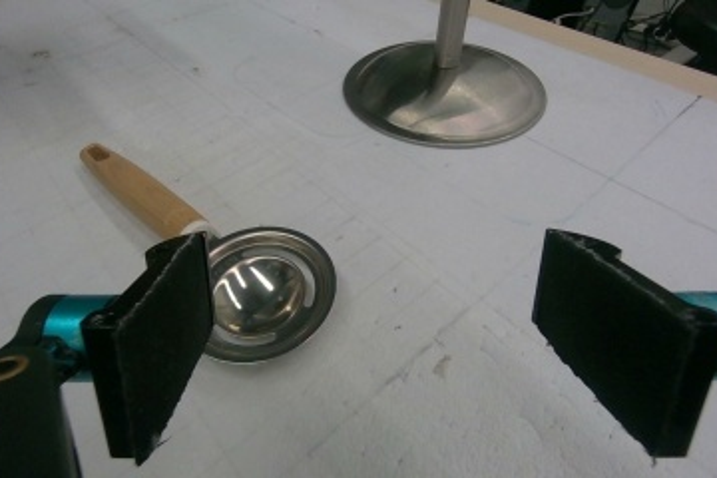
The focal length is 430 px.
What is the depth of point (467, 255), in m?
0.217
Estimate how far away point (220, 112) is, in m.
0.315
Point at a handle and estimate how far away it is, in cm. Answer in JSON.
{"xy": [156, 206], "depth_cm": 22.3}
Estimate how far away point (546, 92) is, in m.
0.312
